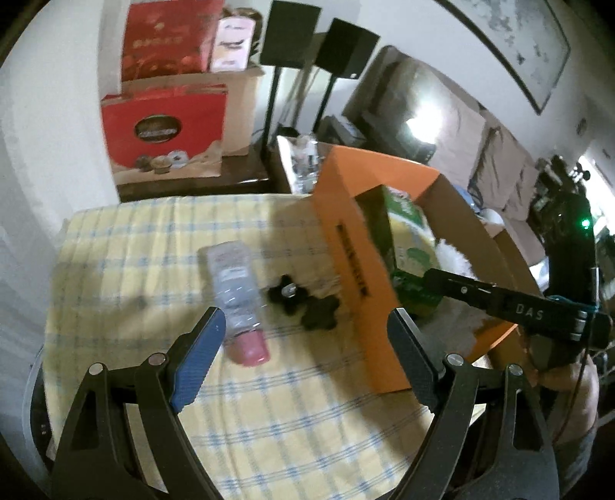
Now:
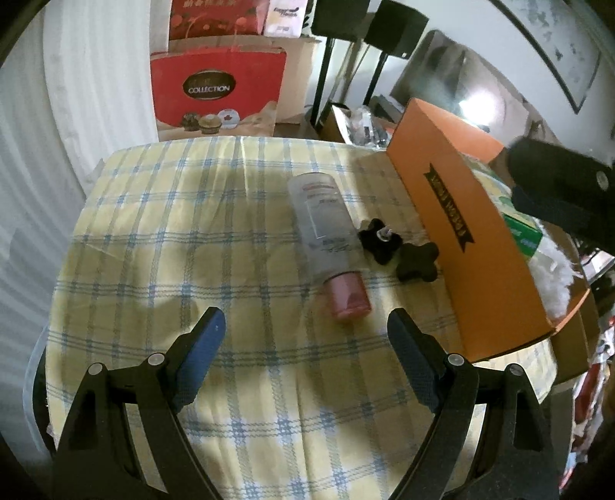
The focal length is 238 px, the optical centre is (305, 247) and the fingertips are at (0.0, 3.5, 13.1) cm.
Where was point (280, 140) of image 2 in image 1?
[210, 198]
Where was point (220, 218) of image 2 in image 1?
[159, 282]
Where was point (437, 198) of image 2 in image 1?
[344, 251]
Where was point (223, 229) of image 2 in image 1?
[162, 292]
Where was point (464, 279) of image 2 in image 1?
[365, 325]
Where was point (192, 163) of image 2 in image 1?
[137, 230]
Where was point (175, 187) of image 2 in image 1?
[125, 254]
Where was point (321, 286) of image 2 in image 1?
[233, 339]
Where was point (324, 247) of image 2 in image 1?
[232, 311]
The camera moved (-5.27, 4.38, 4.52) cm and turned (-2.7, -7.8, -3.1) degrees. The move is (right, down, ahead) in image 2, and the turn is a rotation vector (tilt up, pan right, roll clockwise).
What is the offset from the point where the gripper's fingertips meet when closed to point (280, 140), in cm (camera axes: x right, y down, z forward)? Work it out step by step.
In image 1: (210, 198)
Lens distortion: too large to triangulate
Depth ≈ 26.6 cm
Right of the camera ≈ -3.0 cm
Down from the camera ≈ -13.0 cm
Offset = (right, down, depth) - fingertips = (-3.0, -13.0, 26.6) - (0.0, 3.5, 13.1) = (-3.0, -16.5, 13.5) cm
Between the fingers? no
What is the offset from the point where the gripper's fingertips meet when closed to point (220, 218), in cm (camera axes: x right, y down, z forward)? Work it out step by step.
In image 1: (159, 282)
Lens distortion: too large to triangulate
Depth ≈ 18.9 cm
Right of the camera ≈ -7.2 cm
Down from the camera ≈ -2.5 cm
Offset = (right, down, depth) - fingertips = (-7.2, -2.5, 18.9) - (0.0, 3.5, 13.1) = (-7.2, -6.0, 5.8) cm
Between the fingers? no
